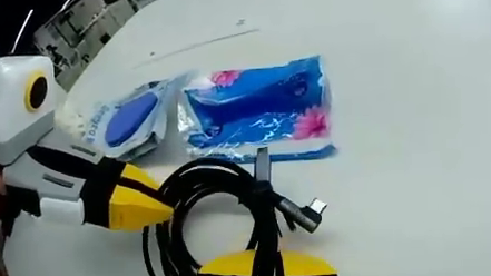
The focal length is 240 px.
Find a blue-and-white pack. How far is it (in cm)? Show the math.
Position in the image: (234, 112)
Opposite edges: (179, 130), (330, 104)
Size in pixels = sqrt((330 - 179)^2 + (130 - 104)^2) = 153 px
Actual size: about 13.3 cm
Distance = focal length * actual size / size in pixels = 240 * 13.3 / 153 = 20.9 cm
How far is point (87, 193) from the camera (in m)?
0.116
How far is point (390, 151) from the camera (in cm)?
15.3
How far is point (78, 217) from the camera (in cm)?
10.8
